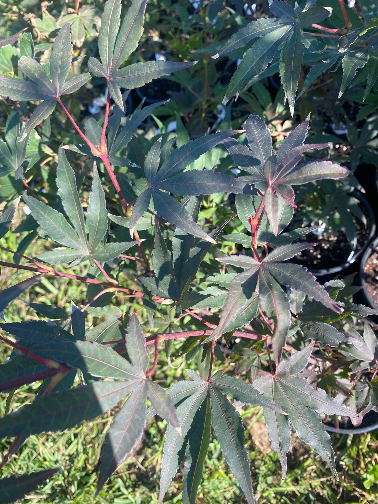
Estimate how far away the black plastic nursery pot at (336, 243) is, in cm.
56.4
